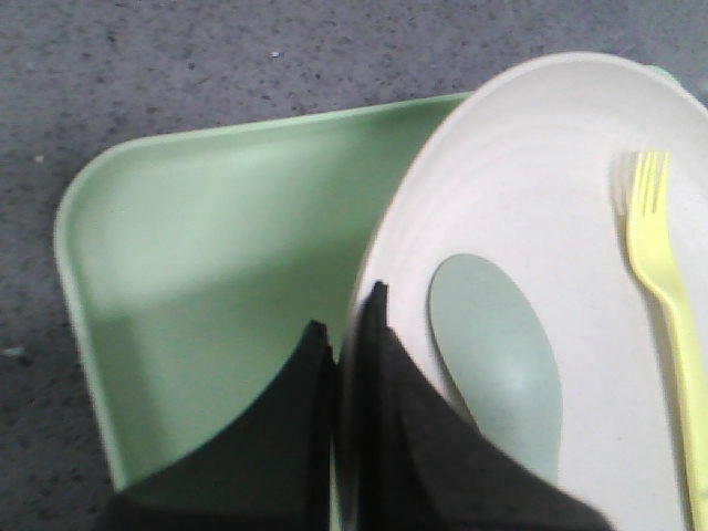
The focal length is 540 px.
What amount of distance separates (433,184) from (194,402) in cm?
10.7

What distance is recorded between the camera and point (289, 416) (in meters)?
0.082

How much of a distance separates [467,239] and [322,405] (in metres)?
0.102

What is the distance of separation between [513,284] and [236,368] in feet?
0.337

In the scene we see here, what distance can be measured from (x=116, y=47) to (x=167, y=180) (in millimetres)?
57

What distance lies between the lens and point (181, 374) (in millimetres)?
182

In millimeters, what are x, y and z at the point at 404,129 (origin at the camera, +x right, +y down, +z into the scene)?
(23, -52, 256)

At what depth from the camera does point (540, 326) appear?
198 mm

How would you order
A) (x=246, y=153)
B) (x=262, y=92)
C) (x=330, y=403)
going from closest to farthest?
(x=330, y=403)
(x=246, y=153)
(x=262, y=92)

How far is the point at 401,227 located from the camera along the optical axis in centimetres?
15.6

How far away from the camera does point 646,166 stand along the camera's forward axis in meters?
0.222

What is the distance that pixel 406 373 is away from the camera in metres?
0.101

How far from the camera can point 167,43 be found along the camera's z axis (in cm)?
21.7

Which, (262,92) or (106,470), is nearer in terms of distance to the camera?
(106,470)

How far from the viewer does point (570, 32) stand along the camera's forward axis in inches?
14.04

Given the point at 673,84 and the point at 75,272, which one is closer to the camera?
the point at 75,272

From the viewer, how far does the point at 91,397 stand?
0.170 metres

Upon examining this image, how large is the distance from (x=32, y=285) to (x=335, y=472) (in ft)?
0.386

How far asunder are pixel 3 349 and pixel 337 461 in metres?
0.113

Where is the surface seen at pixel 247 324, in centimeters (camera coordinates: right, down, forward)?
(-3.9, 3.1, 19.8)

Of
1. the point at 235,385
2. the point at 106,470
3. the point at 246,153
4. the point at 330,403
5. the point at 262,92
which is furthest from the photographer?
the point at 262,92

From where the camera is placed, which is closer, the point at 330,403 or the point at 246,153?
the point at 330,403

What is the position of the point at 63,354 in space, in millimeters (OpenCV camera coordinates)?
(-90, 35, 170)
